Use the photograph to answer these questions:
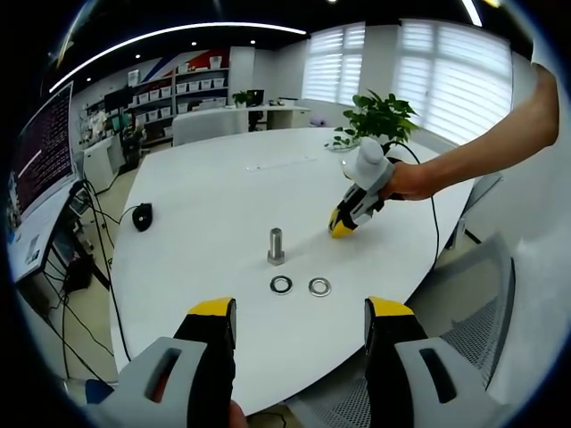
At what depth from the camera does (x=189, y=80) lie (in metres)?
2.977

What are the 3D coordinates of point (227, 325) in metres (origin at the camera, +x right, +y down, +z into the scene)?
(-0.033, 0.053, 0.079)

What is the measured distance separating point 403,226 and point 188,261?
510mm

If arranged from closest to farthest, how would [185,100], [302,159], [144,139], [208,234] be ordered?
1. [208,234]
2. [302,159]
3. [144,139]
4. [185,100]

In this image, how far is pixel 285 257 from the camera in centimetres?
34.1

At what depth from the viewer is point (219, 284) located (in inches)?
11.00

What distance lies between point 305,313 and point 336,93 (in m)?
3.813

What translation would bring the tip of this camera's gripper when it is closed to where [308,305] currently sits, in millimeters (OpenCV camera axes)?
(18, 74, 151)

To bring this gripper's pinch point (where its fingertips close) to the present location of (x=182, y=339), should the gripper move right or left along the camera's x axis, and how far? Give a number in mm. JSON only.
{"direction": "left", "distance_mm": 53}

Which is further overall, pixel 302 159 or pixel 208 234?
pixel 302 159

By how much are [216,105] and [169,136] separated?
131.4cm

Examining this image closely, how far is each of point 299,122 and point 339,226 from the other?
10.052 feet

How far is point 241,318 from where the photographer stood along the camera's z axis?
238mm

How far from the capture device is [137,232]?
345 mm

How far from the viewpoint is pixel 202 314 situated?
83 millimetres

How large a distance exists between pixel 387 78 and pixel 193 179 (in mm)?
3068

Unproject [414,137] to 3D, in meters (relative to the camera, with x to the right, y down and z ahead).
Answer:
(1.710, -1.146, 2.108)

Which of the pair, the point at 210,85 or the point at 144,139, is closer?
the point at 144,139

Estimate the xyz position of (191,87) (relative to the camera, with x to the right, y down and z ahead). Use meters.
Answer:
(-2.352, -2.999, 3.090)

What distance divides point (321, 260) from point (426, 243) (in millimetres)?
287

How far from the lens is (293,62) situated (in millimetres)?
3518

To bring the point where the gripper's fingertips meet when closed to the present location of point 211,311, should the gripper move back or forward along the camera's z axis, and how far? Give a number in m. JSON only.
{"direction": "back", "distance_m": 0.029}

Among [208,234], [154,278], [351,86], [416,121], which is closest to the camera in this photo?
[154,278]

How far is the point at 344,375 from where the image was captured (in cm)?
18.1

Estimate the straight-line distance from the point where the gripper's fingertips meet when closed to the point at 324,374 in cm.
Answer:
16.1

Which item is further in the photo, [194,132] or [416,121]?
[416,121]

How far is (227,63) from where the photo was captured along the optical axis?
3.193 meters
